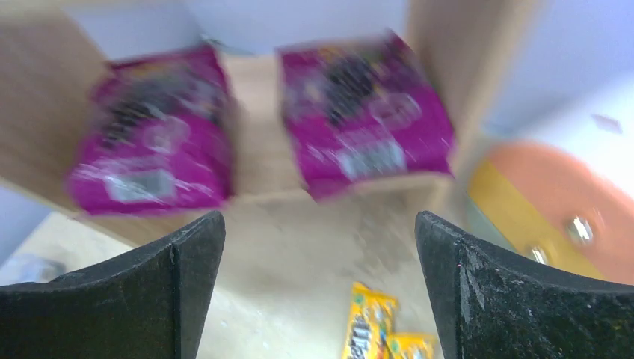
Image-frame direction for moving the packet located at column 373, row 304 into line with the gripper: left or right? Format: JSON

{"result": "left"}

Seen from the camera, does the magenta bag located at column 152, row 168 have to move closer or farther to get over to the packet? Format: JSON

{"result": "farther"}

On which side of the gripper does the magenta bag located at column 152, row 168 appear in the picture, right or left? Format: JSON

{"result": "left"}

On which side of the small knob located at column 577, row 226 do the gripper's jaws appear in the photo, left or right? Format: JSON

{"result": "left"}

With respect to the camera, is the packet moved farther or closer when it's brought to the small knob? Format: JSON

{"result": "closer"}

